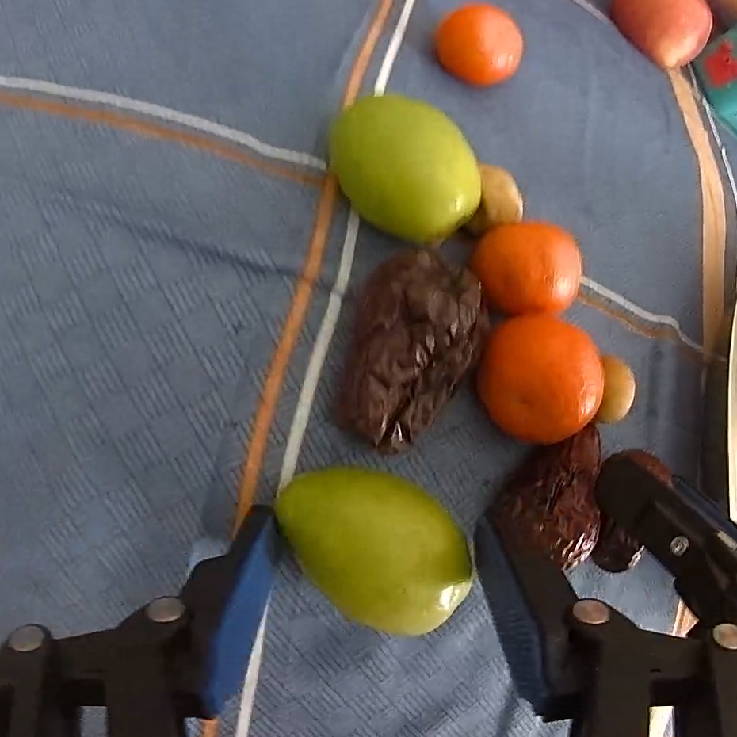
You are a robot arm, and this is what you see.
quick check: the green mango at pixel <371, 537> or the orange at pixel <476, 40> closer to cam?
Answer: The closer one is the green mango.
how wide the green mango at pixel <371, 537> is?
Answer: Approximately 3.4 cm.
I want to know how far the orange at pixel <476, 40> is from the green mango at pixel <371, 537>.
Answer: 17.4 cm or so.
